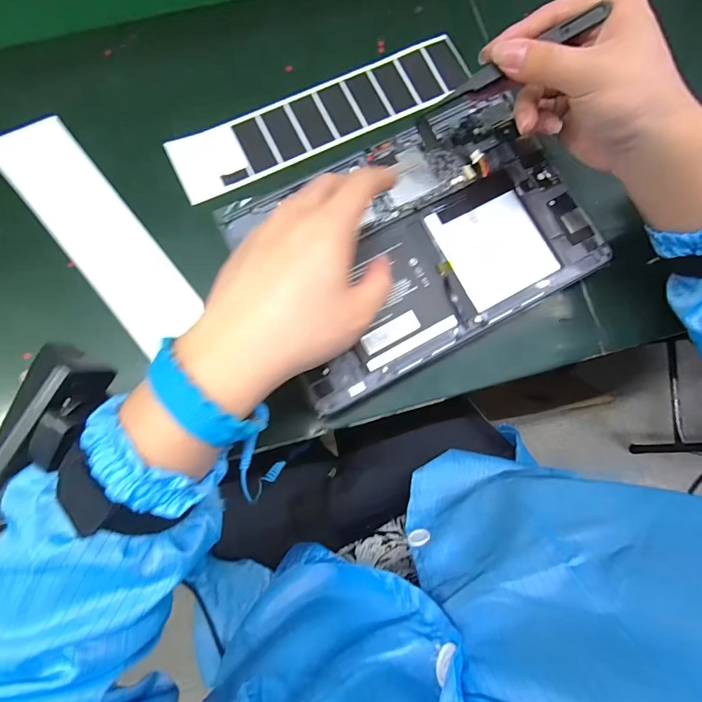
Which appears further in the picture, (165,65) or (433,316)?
(165,65)

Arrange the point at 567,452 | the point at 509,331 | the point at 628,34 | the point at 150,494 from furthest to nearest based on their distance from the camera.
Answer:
the point at 567,452
the point at 509,331
the point at 628,34
the point at 150,494

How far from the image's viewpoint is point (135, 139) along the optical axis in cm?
32.7

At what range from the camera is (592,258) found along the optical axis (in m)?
0.300

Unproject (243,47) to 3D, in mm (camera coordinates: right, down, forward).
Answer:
(-97, -275, 350)

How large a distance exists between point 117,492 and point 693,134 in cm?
36.2

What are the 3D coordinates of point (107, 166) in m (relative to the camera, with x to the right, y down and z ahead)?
(-0.202, -0.153, 0.321)

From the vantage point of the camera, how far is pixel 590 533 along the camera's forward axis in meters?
0.243

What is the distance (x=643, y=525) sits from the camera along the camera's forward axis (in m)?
0.229

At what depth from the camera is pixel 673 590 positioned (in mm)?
195

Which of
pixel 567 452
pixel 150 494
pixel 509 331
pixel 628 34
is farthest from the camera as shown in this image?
pixel 567 452

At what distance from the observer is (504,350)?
0.317 m

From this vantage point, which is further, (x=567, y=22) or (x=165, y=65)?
(x=165, y=65)

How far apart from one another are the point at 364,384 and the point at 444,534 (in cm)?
14.7

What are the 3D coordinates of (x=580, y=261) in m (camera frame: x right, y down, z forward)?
(0.178, -0.069, 0.300)

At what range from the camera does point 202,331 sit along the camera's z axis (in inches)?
7.21

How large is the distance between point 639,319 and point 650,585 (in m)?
0.207

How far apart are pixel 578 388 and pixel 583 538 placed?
26.90 inches

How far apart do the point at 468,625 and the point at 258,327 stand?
20.3 centimetres

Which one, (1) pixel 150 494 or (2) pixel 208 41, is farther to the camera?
(2) pixel 208 41

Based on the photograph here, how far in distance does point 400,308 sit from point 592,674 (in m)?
0.228

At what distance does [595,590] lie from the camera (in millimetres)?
214

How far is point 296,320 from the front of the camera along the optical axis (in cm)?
18.4
